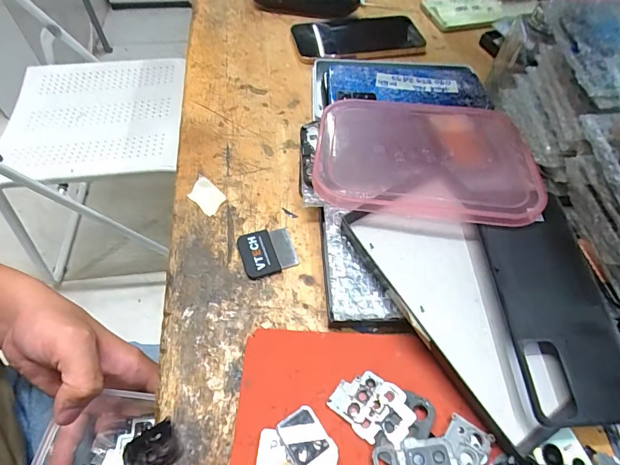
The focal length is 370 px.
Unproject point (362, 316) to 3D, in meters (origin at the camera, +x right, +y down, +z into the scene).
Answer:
(0.035, 0.056, 0.249)

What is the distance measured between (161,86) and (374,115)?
2.118 feet

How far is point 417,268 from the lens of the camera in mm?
262

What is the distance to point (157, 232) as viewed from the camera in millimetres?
1107

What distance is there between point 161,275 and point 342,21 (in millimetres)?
805

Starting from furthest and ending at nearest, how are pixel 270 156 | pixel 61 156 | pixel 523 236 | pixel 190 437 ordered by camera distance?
pixel 61 156
pixel 270 156
pixel 523 236
pixel 190 437

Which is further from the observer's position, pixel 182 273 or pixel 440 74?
pixel 440 74

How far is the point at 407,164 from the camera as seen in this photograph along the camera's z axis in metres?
0.288

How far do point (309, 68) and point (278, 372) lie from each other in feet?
1.084

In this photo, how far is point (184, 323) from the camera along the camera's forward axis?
0.847ft

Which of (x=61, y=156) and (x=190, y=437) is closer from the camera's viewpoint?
(x=190, y=437)

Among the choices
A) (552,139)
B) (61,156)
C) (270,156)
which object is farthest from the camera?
(61,156)

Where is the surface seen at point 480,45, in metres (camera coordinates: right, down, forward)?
(0.202, -0.223, 0.446)

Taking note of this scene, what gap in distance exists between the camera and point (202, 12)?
47.8 centimetres

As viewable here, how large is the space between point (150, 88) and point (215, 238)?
2.167 feet

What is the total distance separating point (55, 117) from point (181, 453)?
80.1 centimetres

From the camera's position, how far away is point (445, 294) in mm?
251

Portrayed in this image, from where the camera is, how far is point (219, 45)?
44.4cm

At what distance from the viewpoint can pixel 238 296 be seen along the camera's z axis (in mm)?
272

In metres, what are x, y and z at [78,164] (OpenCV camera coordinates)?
(-0.428, -0.127, 0.695)

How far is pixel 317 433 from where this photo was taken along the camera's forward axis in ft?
0.708

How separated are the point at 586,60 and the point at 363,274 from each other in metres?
0.184
